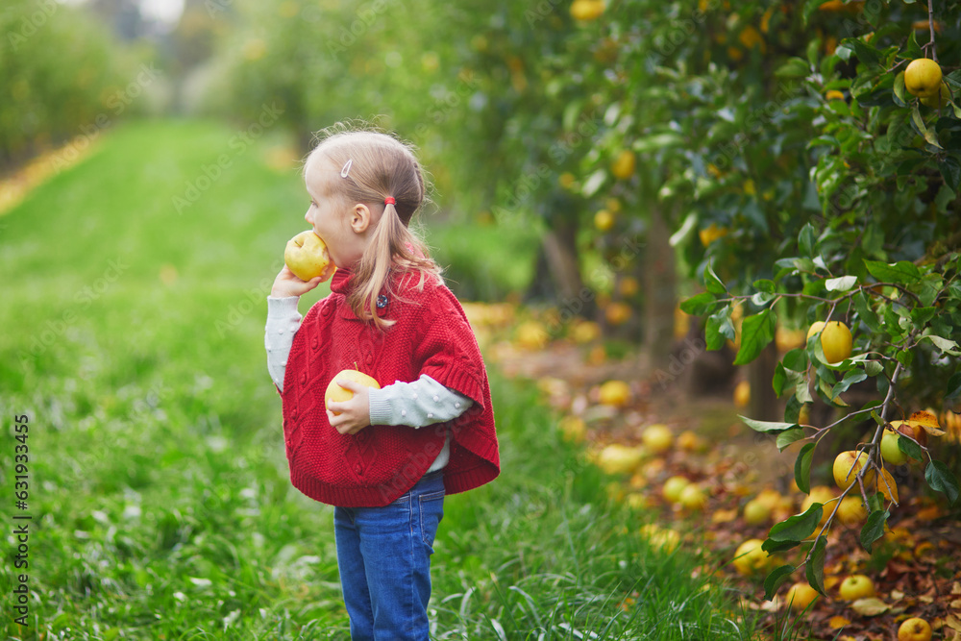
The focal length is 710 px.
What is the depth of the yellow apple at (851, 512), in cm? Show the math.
Edges: (837, 511), (866, 511)
True size: about 7.8 cm
Size in pixels = 866 - 837 = 29 px
Distance = focal length * true size / size in pixels = 710 * 7.8 / 29 = 191.0 cm
